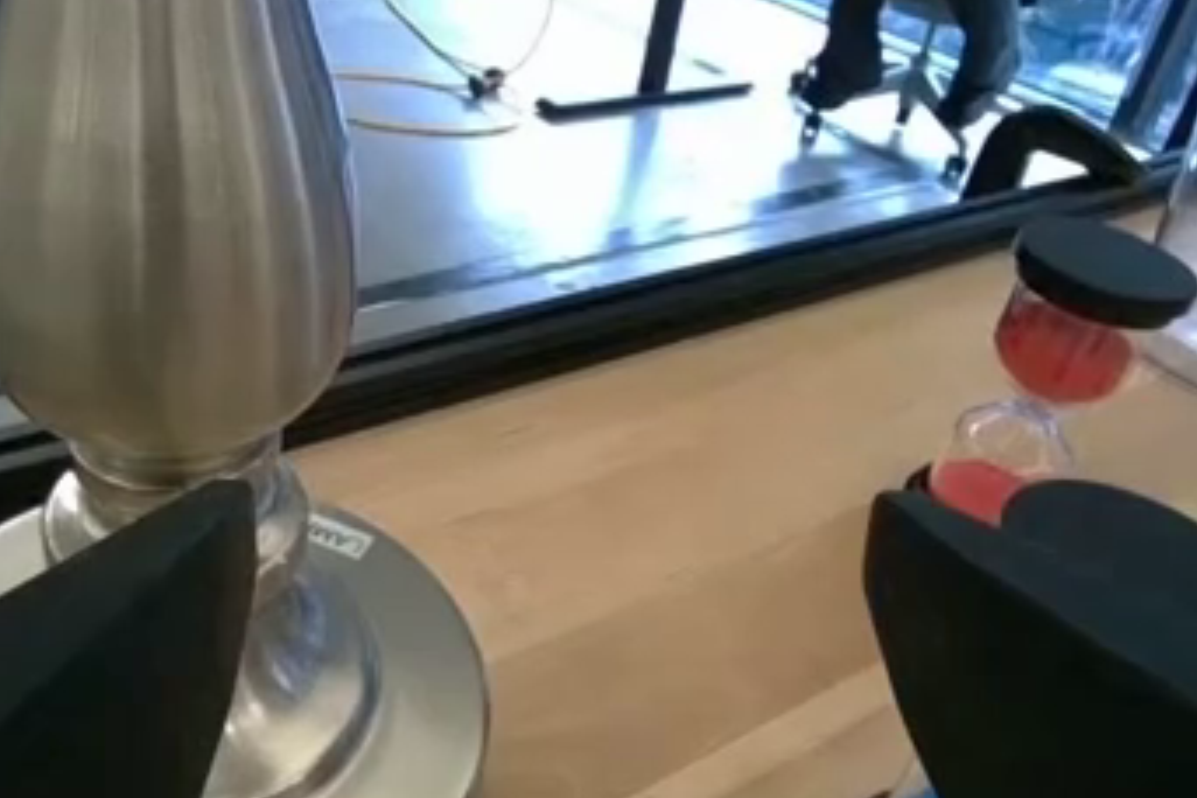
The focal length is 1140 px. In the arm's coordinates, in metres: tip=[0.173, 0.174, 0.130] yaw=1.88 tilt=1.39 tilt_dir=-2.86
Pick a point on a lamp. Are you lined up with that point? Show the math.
Lamp: at (162, 113)
Spot straight below the gripper: below the image
Offset right in the image ≈ -0.050 m
Offset up in the image ≈ 0.052 m
Image right, in the arm's axes = (cos(yaw), sin(yaw)) = (cos(1.88), sin(1.88)) = (-0.304, 0.953)
Image up, in the arm's axes = (-sin(yaw), cos(yaw)) = (-0.953, -0.304)
Move = offset right * image right + offset up * image up = -0.050 * (-0.304, 0.953) + 0.052 * (-0.953, -0.304) = (-0.034, -0.063) m
Goal = tip + move = (0.173, 0.174) + (-0.034, -0.063) = (0.139, 0.111) m
Length of the move = sqrt((-0.034)^2 + (-0.063)^2) = 0.072 m
Lined up (within 0.02 m)? 0.072 >= 0.02, so no
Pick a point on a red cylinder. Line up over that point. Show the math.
Red cylinder: at (1062, 344)
Spot straight below the gripper: below the image
Offset right in the image ≈ 0.162 m
Offset up in the image ≈ 0.173 m
Image right, in the arm's axes = (cos(yaw), sin(yaw)) = (cos(1.88), sin(1.88)) = (-0.304, 0.953)
Image up, in the arm's axes = (-sin(yaw), cos(yaw)) = (-0.953, -0.304)
Move = offset right * image right + offset up * image up = 0.162 * (-0.304, 0.953) + 0.173 * (-0.953, -0.304) = (-0.214, 0.102) m
Goal = tip + move = (0.173, 0.174) + (-0.214, 0.102) = (-0.041, 0.276) m
Length of the move = sqrt((-0.214)^2 + 0.102^2) = 0.237 m
Lined up before moving (within 0.02 m)? 0.237 >= 0.02, so no
